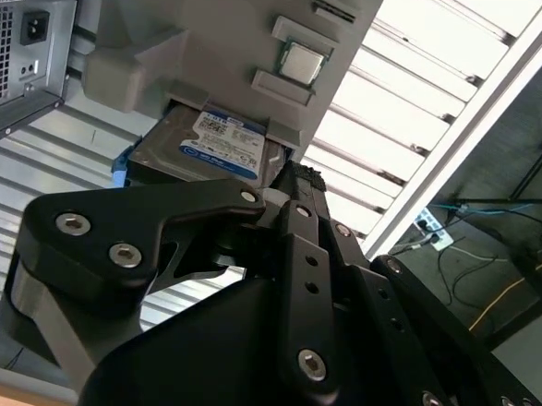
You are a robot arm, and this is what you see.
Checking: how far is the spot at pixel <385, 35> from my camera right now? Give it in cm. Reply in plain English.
Somewhere near 32.1 cm.
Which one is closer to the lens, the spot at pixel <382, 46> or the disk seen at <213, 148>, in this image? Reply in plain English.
The disk seen at <213, 148> is nearer the lens.
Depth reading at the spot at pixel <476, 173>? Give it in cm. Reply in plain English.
It's about 128.8 cm away.
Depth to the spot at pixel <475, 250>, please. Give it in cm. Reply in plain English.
Its depth is about 145.9 cm.
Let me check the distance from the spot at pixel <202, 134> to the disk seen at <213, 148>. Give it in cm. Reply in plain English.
About 2.0 cm.
